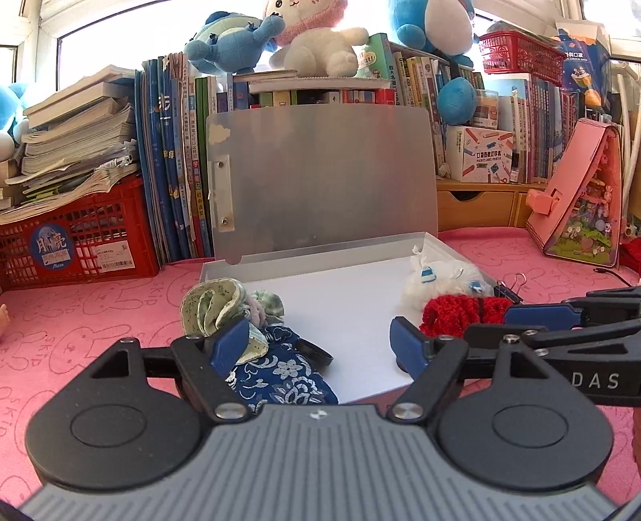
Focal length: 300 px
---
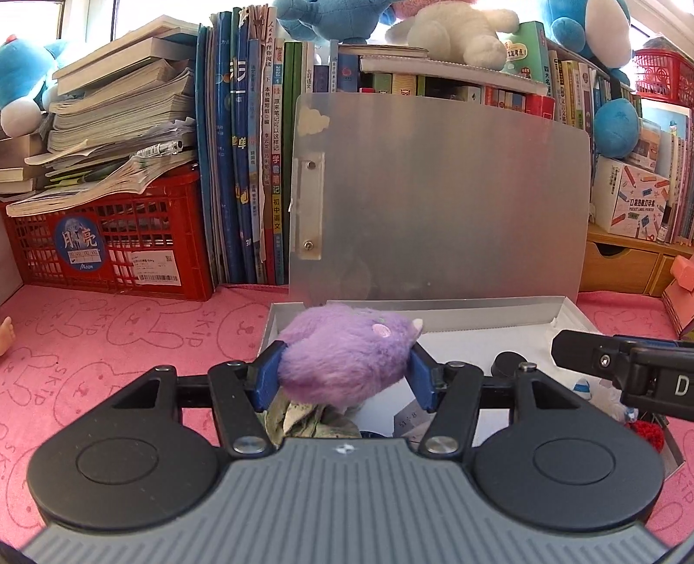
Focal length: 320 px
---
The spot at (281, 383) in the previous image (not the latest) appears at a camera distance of 18 centimetres.
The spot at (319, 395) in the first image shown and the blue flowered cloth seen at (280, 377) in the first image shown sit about 3 centimetres from each other.
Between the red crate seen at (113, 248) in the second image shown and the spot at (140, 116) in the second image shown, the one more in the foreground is the spot at (140, 116) in the second image shown.
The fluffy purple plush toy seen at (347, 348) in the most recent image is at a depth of 13 centimetres.
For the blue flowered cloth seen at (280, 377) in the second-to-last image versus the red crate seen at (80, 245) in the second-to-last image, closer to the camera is the blue flowered cloth.
